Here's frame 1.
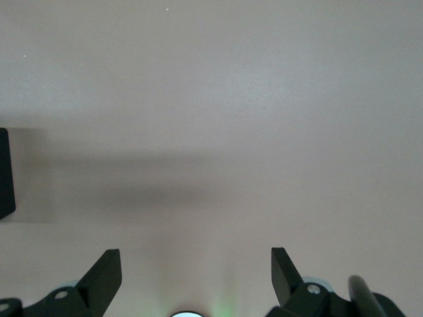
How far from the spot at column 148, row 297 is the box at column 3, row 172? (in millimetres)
approximately 500 mm

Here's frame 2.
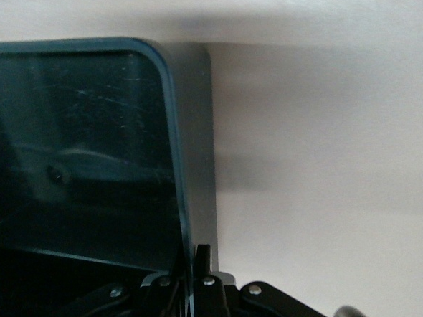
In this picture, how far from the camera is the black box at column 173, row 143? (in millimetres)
approximately 117 mm

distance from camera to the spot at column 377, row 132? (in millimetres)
approximately 208 mm

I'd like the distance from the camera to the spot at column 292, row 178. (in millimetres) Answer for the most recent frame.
approximately 240 mm

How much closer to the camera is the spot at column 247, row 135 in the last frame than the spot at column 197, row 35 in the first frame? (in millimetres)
362 mm

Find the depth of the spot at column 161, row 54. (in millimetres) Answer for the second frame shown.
approximately 105 mm

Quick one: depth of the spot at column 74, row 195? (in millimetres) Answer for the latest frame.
approximately 285 mm

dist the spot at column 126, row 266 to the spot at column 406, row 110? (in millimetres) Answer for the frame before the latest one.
approximately 819 mm

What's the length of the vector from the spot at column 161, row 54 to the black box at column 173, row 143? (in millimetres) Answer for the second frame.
approximately 36 mm

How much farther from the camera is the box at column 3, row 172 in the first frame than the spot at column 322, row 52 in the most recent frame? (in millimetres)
440 mm

